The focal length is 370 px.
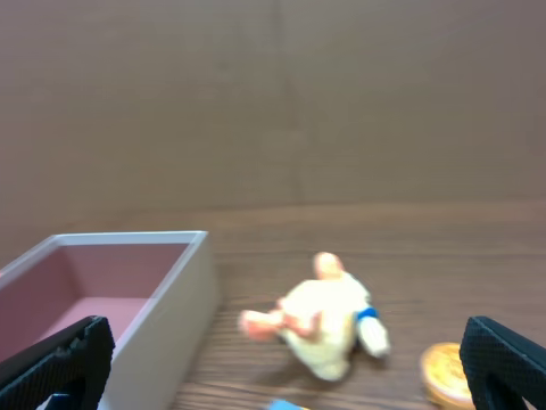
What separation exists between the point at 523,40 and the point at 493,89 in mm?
68

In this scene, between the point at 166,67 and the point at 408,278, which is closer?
the point at 408,278

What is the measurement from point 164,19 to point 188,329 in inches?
18.16

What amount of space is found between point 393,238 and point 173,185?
15.60 inches

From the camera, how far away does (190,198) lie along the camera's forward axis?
0.684 metres

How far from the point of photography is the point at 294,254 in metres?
0.509

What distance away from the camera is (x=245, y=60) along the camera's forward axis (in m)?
0.562

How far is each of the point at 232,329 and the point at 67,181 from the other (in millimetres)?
525

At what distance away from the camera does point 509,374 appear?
7.4 cm

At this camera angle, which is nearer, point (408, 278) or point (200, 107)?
point (408, 278)

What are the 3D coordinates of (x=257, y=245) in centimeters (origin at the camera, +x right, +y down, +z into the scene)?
(-2.2, 5.9, 54.6)

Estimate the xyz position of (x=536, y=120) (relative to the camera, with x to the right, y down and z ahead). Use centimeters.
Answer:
(37.4, -12.0, 50.9)

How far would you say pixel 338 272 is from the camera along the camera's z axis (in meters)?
0.359

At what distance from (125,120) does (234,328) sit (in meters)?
0.435

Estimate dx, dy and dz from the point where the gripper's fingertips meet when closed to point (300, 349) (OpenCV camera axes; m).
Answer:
(0.020, 0.080, 0.199)

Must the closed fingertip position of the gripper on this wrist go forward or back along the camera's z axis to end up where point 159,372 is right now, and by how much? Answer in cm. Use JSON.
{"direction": "forward", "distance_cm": 19.7}

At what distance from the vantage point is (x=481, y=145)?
0.539 m

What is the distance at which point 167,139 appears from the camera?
0.643 metres

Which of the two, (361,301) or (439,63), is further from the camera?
(439,63)

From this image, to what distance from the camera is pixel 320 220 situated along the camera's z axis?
59.5 centimetres

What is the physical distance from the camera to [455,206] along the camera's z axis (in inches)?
22.66

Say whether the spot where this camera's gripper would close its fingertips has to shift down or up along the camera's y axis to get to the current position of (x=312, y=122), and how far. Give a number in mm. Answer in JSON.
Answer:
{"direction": "up", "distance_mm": 164}

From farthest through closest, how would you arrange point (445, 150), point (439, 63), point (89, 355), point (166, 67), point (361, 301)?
point (166, 67)
point (445, 150)
point (439, 63)
point (361, 301)
point (89, 355)

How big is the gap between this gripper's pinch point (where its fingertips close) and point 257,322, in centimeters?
20.2

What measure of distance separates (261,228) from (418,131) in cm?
28.4

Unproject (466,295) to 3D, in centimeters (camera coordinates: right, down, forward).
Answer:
(20.6, 9.6, 38.5)

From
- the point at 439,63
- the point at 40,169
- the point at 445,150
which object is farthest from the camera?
the point at 40,169
